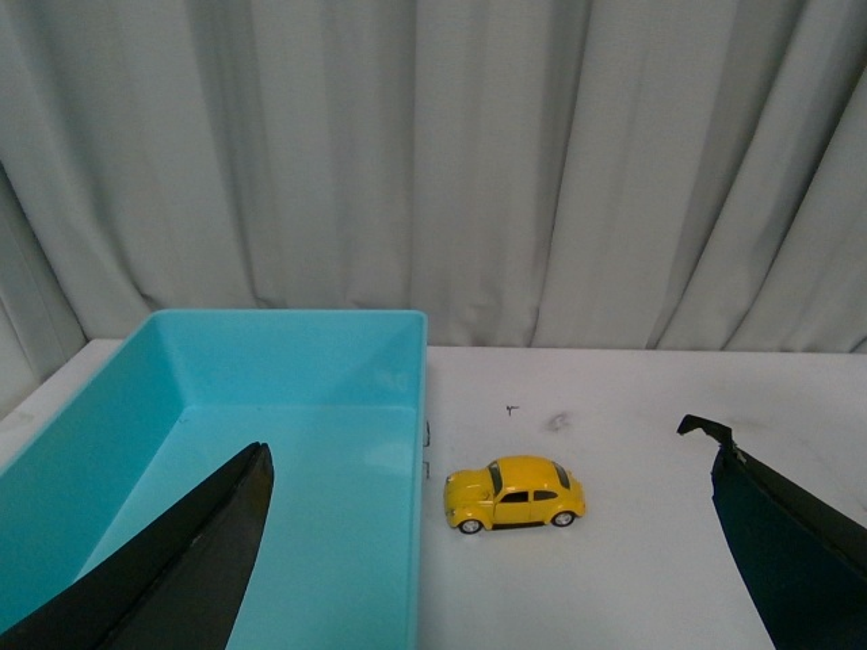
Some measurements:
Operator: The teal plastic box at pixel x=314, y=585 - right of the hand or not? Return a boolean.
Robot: False
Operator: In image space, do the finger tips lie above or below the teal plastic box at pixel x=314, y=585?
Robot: Above.
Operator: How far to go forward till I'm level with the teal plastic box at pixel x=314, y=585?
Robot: 15 centimeters.
